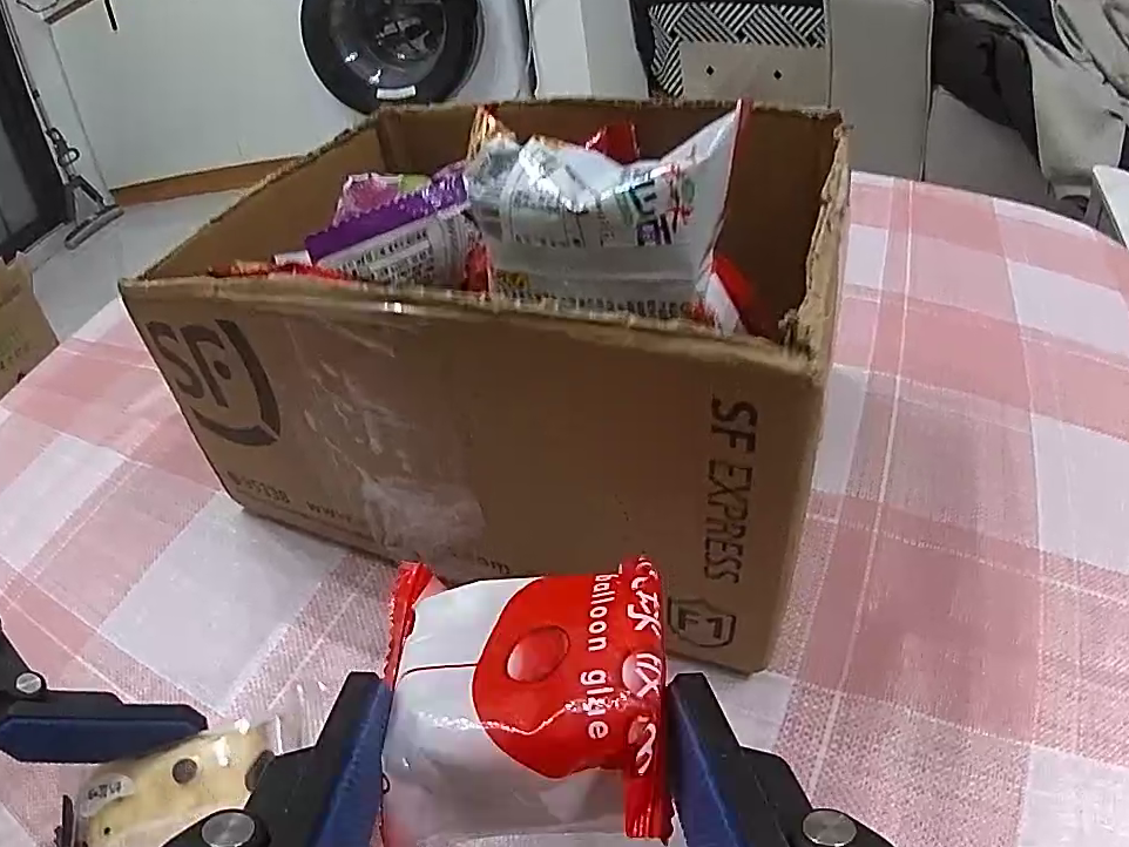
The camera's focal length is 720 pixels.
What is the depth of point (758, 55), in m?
1.799
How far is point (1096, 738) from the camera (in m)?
0.177
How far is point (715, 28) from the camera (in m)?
1.784
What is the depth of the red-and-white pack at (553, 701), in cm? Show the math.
Actual size ≈ 4.3 cm
Edges: (392, 709), (661, 696)
Apparent size = √((661 - 392)² + (709 - 696)²) = 269 px
Depth = focal length · actual size / apparent size = 720 · 4.3 / 269 = 11.5 cm
